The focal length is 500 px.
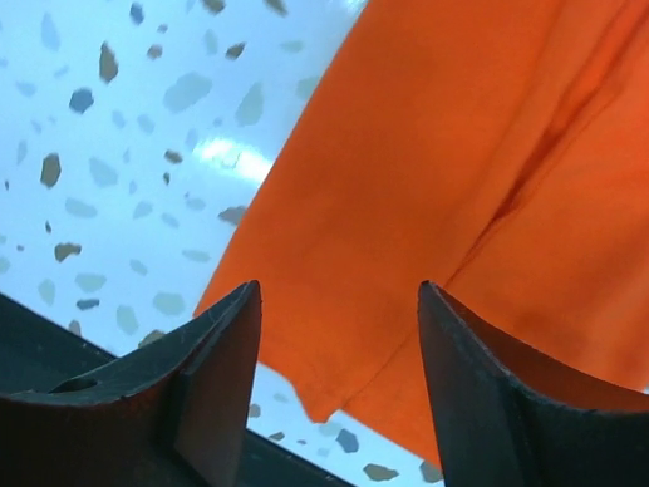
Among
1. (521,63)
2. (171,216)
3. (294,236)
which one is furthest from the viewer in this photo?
(171,216)

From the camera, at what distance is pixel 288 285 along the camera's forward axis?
10.11 inches

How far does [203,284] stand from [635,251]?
0.712 feet

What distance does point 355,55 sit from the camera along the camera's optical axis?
0.734 ft

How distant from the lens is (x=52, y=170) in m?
0.282

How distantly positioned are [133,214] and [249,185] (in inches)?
2.80

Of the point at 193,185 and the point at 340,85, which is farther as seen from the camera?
the point at 193,185

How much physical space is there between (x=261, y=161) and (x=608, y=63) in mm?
164

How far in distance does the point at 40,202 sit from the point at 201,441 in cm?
25.3

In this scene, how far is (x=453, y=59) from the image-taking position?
21.2 cm

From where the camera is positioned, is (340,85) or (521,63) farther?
(340,85)

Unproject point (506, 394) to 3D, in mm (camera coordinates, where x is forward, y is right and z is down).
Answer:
(70, 26, 22)

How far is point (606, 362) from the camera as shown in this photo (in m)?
0.231

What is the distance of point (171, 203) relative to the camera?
27.1cm

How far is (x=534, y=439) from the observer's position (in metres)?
0.059

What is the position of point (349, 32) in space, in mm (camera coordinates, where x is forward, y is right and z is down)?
(224, 12, -97)

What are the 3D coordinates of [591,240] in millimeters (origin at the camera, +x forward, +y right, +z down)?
(220, 122, -1)

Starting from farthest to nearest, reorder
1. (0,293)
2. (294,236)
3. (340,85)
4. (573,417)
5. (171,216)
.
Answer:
(0,293) → (171,216) → (294,236) → (340,85) → (573,417)

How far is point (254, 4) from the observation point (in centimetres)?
23.6

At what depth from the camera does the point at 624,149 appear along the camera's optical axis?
208 mm

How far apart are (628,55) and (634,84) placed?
12mm

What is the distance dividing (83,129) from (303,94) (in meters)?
0.126

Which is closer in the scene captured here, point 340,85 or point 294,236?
point 340,85
